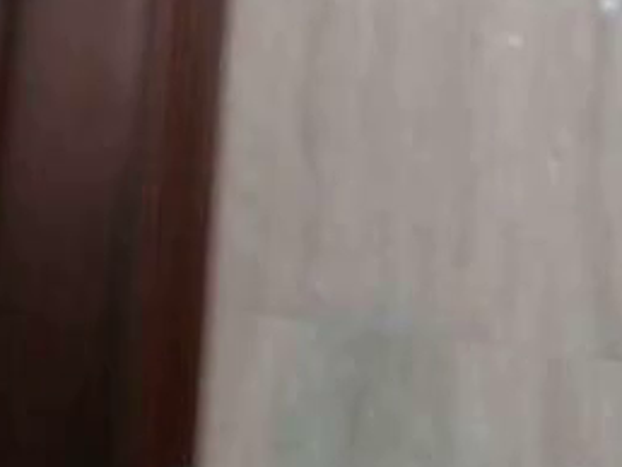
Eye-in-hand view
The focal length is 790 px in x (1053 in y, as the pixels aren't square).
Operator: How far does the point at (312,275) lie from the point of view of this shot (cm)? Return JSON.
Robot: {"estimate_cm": 72}
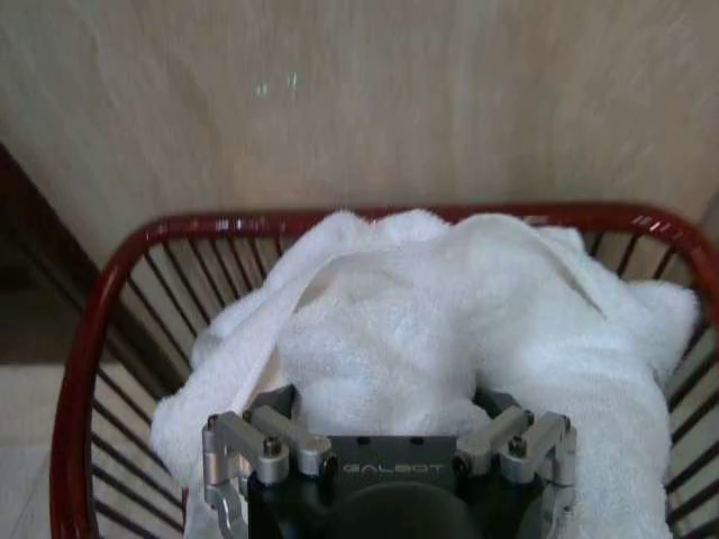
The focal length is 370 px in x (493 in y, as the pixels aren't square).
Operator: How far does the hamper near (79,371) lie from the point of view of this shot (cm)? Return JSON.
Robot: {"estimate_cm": 22}
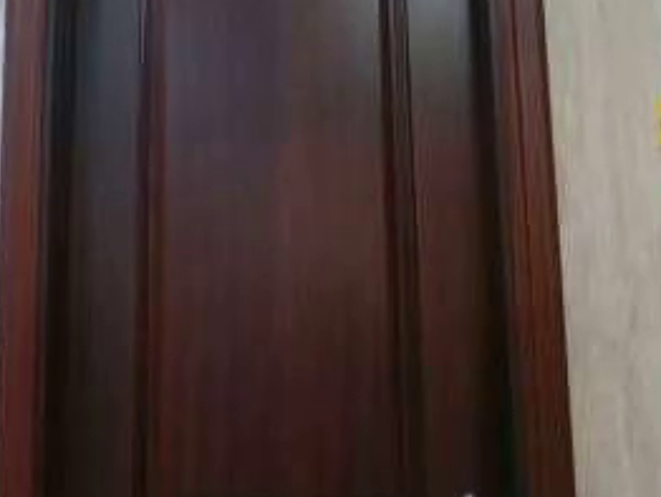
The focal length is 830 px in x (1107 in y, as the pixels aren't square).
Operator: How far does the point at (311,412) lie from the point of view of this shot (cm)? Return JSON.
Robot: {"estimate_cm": 127}
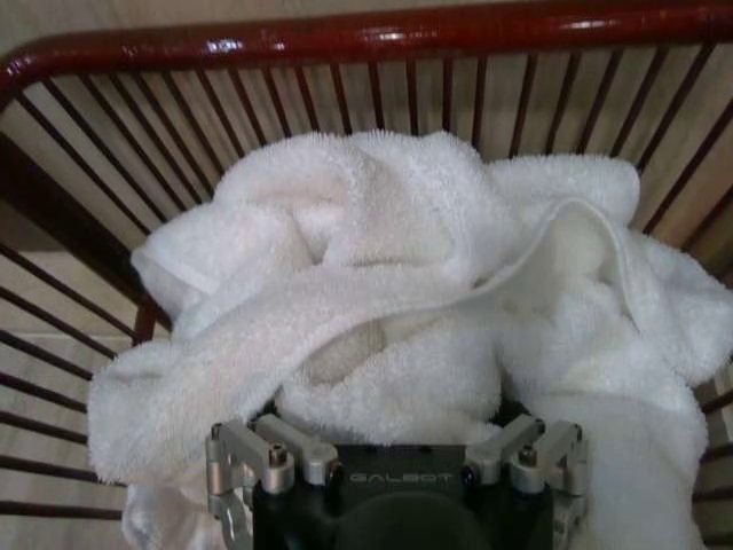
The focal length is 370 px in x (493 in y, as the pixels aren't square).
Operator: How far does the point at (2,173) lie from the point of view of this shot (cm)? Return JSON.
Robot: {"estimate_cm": 26}
